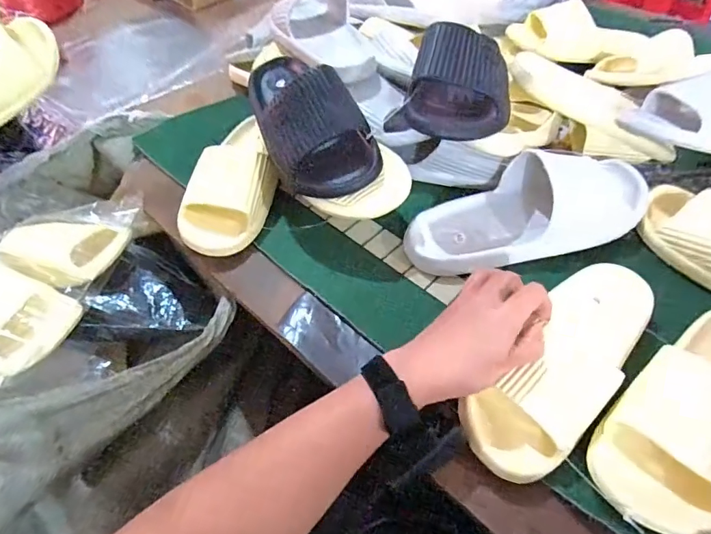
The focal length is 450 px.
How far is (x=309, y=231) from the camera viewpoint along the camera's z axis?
54.0cm

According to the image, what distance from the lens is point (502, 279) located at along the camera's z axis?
0.41m

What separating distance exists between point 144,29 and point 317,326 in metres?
0.90

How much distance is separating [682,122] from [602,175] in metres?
0.12

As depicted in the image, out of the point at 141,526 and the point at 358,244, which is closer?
the point at 141,526

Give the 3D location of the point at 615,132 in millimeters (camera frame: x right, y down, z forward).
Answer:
(324, -167, 561)

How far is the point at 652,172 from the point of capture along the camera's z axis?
0.58m

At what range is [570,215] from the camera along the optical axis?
46.5 centimetres

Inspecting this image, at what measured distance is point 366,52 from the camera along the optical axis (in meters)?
0.59

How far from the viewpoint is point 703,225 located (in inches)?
17.99

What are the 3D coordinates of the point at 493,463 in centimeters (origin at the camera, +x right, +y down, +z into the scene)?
(10.9, 15.6, 35.7)

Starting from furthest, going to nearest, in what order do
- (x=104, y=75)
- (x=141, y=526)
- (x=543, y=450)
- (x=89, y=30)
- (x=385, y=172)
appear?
(x=89, y=30)
(x=104, y=75)
(x=385, y=172)
(x=543, y=450)
(x=141, y=526)

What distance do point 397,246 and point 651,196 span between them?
30.1cm

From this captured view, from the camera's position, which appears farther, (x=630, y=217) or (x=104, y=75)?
(x=104, y=75)

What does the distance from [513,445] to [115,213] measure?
50.3 cm

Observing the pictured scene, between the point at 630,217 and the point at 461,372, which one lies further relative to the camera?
the point at 630,217

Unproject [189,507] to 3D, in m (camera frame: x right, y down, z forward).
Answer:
(-0.112, 0.163, 0.305)

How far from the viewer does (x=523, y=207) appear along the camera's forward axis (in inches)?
20.22

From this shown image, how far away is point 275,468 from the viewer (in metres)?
0.34

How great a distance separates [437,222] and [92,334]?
407 mm

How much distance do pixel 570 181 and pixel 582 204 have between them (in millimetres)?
28

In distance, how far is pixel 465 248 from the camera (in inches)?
19.66

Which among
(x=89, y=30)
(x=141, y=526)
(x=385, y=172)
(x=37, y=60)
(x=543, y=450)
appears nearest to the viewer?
(x=141, y=526)
